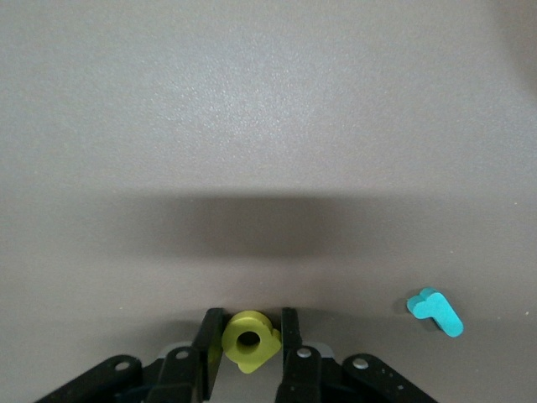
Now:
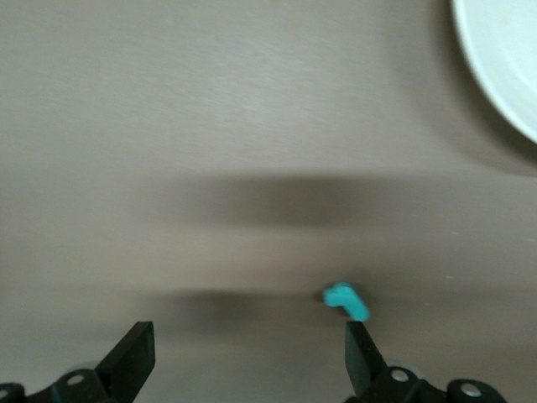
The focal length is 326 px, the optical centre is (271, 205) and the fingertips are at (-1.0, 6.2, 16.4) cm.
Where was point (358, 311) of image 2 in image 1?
[451, 323]
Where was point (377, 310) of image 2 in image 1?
[470, 322]
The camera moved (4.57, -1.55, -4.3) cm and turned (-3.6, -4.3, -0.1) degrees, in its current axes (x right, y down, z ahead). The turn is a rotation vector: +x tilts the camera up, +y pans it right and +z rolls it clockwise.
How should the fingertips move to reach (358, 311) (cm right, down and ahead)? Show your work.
Same point in image 1: (451, 323)
Lens distortion: small
Corrected for the turn = (451, 323) rotated by (3.6, 4.3, 0.1) degrees = (480, 305)
Disparity in x = 480 - 358 = 122 px
Pixels from centre = 480 - 271 = 209 px
Depth = (focal length * move right - pixels from centre * move ahead) / disparity = (326 * 4.57 - 209 * (-4.3)) / 122 = (1489.82 - (-898.7)) / 122 = 2388.52 / 122 = 19.6 cm
Right of the camera = (x - centre x) * depth / focal length = (358 - 271) * 19.6 / 326 = 5.2 cm
Down from the camera = (y - centre y) * depth / focal length = (311 - 205) * 19.6 / 326 = 6.4 cm
Offset = (right, down, depth) - fingertips = (5.2, 6.4, 19.6) - (-1.0, 6.2, 16.4) = (6.2, 0.2, 3.2) cm
Between the fingers? no
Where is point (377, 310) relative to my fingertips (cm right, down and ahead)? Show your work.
Same point in image 1: (470, 322)
Lens distortion: small
Corrected for the turn = (470, 322) rotated by (3.6, 4.3, 0.1) degrees = (500, 305)
Disparity in x = 500 - 377 = 123 px
Pixels from centre = 500 - 271 = 229 px
Depth = (focal length * move right - pixels from centre * move ahead) / disparity = (326 * 4.57 - 229 * (-4.3)) / 123 = (1489.82 - (-984.7)) / 123 = 2474.52 / 123 = 20.1 cm
Right of the camera = (x - centre x) * depth / focal length = (377 - 271) * 20.1 / 326 = 6.5 cm
Down from the camera = (y - centre y) * depth / focal length = (310 - 205) * 20.1 / 326 = 6.5 cm
Offset = (right, down, depth) - fingertips = (6.5, 6.5, 20.1) - (-1.0, 6.2, 16.4) = (7.5, 0.3, 3.7) cm
Between the fingers? no
